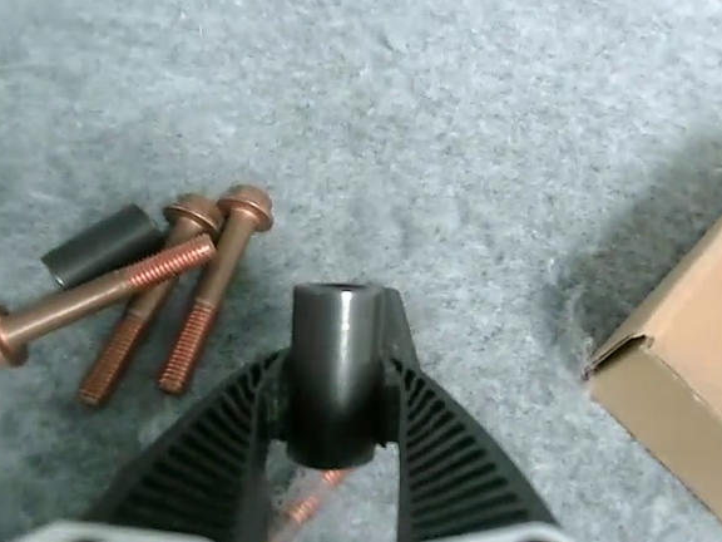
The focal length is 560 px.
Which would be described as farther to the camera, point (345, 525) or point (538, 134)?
point (538, 134)

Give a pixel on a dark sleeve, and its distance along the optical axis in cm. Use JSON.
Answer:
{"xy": [335, 336], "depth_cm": 10.9}

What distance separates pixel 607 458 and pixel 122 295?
157 mm

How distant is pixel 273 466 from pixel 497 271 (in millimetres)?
103

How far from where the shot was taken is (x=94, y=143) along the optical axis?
20.7cm

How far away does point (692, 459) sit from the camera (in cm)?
17.0

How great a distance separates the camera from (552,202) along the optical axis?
8.98 inches

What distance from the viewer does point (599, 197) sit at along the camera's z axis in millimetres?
233

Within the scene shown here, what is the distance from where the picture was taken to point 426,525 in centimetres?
8.3

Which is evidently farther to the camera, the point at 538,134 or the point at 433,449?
the point at 538,134

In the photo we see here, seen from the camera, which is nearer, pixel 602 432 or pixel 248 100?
pixel 602 432

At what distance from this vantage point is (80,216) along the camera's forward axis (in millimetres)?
192

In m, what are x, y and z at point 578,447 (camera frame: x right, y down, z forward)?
(0.069, 0.056, 0.180)

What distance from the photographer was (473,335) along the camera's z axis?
193 millimetres

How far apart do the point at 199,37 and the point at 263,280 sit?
12.1 centimetres

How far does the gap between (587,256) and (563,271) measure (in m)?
0.013

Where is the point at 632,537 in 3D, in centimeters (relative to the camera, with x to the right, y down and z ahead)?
(8.1, 7.9, 17.0)

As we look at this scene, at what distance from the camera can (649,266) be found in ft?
0.720
